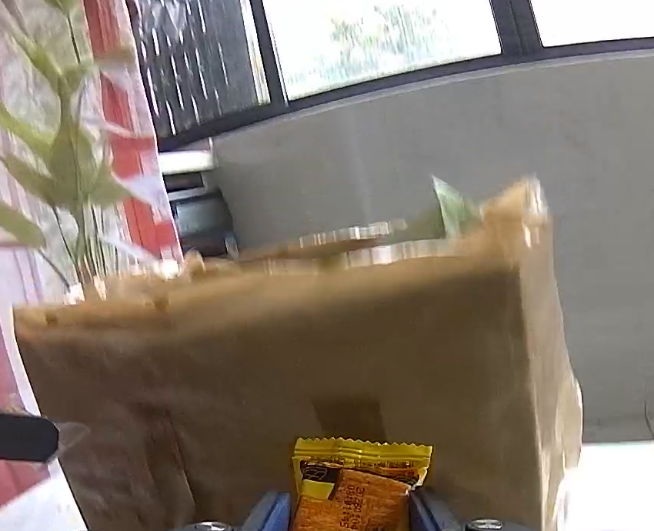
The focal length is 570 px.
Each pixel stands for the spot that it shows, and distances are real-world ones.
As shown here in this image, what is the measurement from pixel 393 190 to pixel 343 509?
1.461 m

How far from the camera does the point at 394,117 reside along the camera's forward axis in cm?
152.4

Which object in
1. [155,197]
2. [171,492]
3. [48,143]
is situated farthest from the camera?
[155,197]

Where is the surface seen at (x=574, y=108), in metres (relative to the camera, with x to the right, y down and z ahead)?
(0.631, -0.427, 1.365)

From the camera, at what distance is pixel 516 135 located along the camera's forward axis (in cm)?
142.7

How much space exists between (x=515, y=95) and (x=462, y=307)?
4.495 ft

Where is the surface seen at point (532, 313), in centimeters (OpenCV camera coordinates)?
(8.0, 1.7, 21.3)

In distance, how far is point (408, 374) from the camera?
0.212m

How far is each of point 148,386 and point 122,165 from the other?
0.724m

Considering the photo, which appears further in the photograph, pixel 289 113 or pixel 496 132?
pixel 289 113

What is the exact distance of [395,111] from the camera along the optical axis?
1.522 meters

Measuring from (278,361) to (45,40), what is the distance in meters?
0.805

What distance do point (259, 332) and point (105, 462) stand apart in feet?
0.515

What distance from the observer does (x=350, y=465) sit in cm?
14.2

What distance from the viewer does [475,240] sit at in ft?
0.674

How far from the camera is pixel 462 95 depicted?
145.5 centimetres

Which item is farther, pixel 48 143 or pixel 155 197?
pixel 155 197

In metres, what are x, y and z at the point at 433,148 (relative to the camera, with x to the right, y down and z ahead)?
(0.280, -0.317, 1.504)

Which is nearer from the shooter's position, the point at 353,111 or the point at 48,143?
the point at 48,143

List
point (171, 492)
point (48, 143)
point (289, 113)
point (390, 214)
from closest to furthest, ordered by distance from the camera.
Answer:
point (171, 492) → point (48, 143) → point (390, 214) → point (289, 113)

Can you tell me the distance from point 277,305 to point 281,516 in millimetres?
119

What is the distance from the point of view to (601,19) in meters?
1.423

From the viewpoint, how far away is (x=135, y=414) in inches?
11.19
